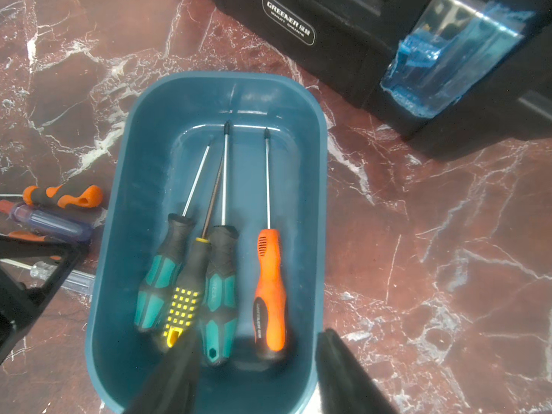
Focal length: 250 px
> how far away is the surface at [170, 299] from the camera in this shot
218 mm.
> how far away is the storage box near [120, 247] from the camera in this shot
199 mm.
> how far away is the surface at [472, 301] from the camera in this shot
243 mm.
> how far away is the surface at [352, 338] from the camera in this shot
238 mm.
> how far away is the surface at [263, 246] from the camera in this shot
229 mm.
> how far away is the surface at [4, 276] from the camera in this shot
133 mm.
